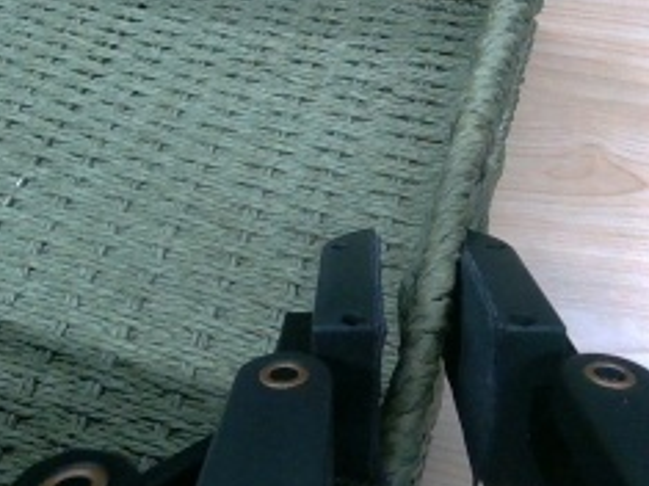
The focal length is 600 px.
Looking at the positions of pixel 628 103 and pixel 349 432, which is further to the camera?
pixel 628 103

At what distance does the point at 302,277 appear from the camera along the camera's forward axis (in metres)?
0.22

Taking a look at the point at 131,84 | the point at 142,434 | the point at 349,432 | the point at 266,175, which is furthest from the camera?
the point at 131,84

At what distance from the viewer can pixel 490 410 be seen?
0.08 meters

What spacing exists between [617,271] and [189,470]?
186 mm

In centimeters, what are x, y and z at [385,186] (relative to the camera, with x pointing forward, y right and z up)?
(23.2, 2.4, 2.2)

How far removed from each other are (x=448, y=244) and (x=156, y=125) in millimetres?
193

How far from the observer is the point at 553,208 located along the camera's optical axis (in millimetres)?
222

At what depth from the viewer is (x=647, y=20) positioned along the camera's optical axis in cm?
26.6

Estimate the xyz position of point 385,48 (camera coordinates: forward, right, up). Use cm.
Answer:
(26.7, 2.7, 8.6)

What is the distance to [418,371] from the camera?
0.09 metres

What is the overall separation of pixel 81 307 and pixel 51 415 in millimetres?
40

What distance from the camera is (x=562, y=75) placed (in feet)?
0.83

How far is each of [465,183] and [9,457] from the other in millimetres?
174

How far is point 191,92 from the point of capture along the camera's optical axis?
0.884 feet

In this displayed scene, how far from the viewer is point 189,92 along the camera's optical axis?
270 millimetres

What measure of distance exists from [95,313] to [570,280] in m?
0.17

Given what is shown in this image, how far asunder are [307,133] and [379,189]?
42 mm

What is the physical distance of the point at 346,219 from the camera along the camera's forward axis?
0.23 m

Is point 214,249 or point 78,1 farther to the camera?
point 78,1

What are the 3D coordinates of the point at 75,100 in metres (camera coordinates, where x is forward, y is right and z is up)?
(0.276, -0.111, 0.064)

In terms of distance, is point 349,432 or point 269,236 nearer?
point 349,432

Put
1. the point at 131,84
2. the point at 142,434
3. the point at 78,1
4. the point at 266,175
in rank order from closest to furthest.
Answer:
1. the point at 142,434
2. the point at 266,175
3. the point at 131,84
4. the point at 78,1
